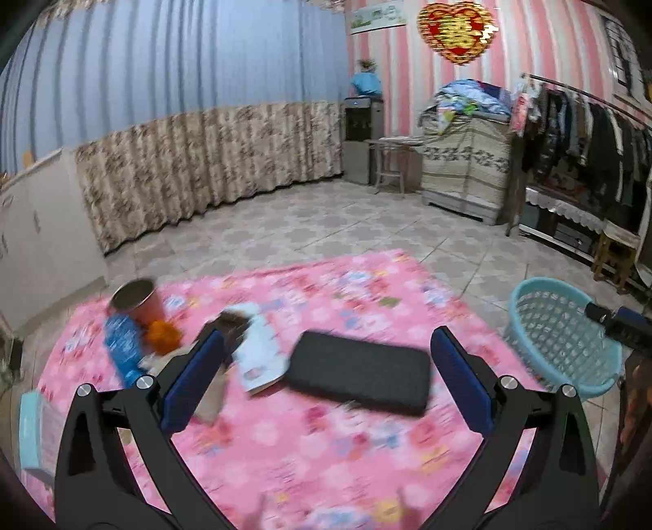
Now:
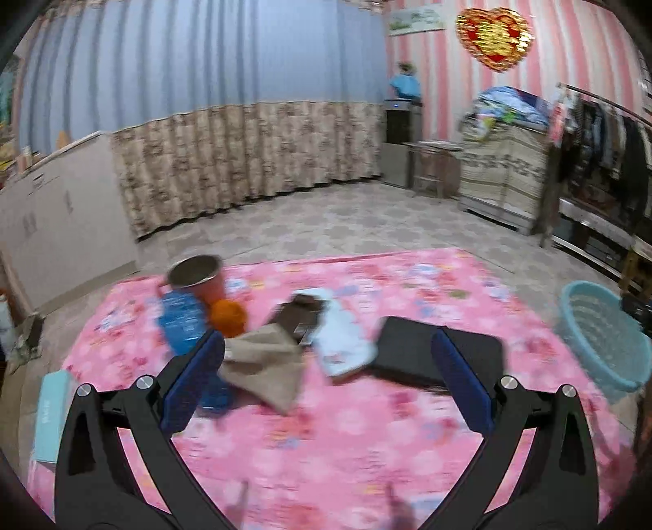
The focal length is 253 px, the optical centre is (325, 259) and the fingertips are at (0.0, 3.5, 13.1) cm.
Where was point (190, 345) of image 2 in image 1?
[130, 365]
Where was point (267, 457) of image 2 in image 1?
[195, 463]
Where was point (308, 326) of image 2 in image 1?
[232, 342]
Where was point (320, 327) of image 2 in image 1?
[243, 343]
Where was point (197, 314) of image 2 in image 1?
[133, 335]
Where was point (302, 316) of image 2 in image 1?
[227, 333]
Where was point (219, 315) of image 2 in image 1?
[156, 334]
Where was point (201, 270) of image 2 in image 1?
[139, 293]
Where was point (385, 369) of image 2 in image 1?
[300, 384]
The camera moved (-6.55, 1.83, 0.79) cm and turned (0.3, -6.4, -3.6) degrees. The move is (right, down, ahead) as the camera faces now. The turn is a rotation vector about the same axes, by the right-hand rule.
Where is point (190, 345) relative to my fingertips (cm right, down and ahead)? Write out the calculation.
In image 1: (130, 365)
Lens distortion: too large to triangulate
Estimated depth: about 19.9 cm
Right of the camera: about -12.5 cm
Down from the camera: about 7.9 cm
Offset = (right, down, depth) - fingertips = (-12.5, 7.9, 19.9) - (0.0, 3.5, 13.1) = (-12.5, 4.4, 6.8) cm
Between the fingers? no
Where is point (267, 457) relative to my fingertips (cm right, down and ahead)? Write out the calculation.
In image 1: (195, 463)
Lens distortion: too large to triangulate
Estimated depth: about 15.3 cm
Right of the camera: about -4.7 cm
Down from the camera: about 16.0 cm
Offset = (right, down, depth) - fingertips = (-4.7, 16.0, 15.3) - (0.0, 3.5, 13.1) = (-4.7, 12.5, 2.2) cm
Between the fingers? no
